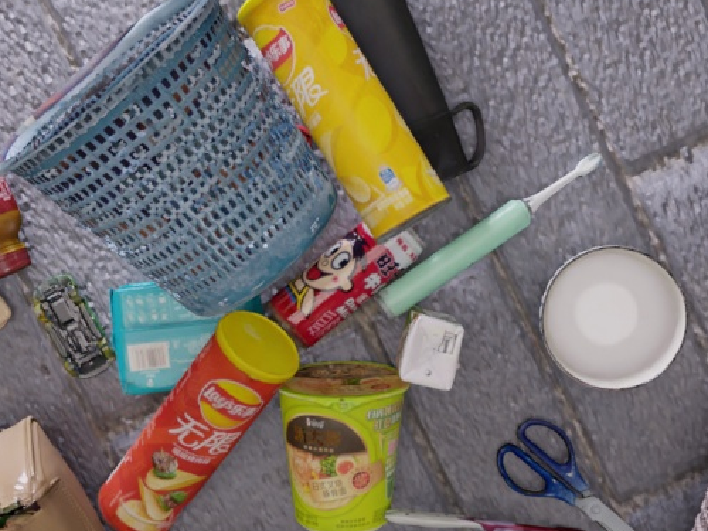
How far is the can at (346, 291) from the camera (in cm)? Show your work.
Opposite edges: (287, 330), (408, 229)
Physical size parallel to the image plane ≈ 13.1 cm
Apparent size = √((408 − 287)² + (330 − 229)²) = 158 px
Focal length ≈ 1300 px
Distance = focal length × physical size / apparent size = 1300 × 13.1 / 158 = 107.8 cm
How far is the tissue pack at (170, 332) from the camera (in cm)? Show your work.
Opposite edges: (152, 282), (152, 394)
Physical size parallel to the image plane ≈ 9.4 cm
Apparent size = 394 − 282 = 112 px
Distance = focal length × physical size / apparent size = 1300 × 9.4 / 112 = 109.1 cm
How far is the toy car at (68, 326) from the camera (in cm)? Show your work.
Opposite edges: (48, 280), (98, 373)
Physical size parallel to the image plane ≈ 9.0 cm
Apparent size = √((98 − 48)² + (373 − 280)²) = 106 px
Distance = focal length × physical size / apparent size = 1300 × 9.0 / 106 = 110.4 cm
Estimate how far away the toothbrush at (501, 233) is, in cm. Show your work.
Opposite edges: (382, 311), (601, 155)
Physical size parallel to the image plane ≈ 22.2 cm
Apparent size = √((601 − 382)² + (311 − 155)²) = 269 px
Distance = focal length × physical size / apparent size = 1300 × 22.2 / 269 = 107.3 cm
